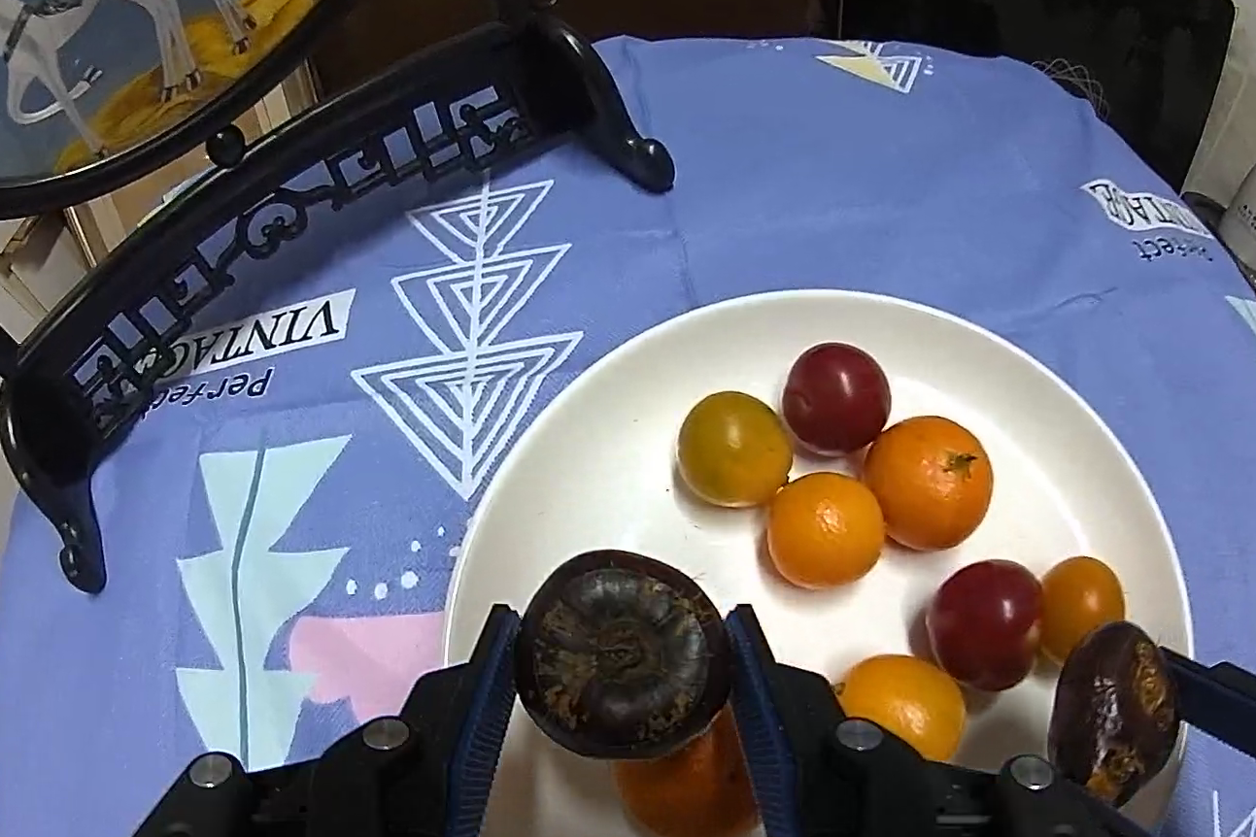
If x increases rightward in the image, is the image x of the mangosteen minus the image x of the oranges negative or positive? negative
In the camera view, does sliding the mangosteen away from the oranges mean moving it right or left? left
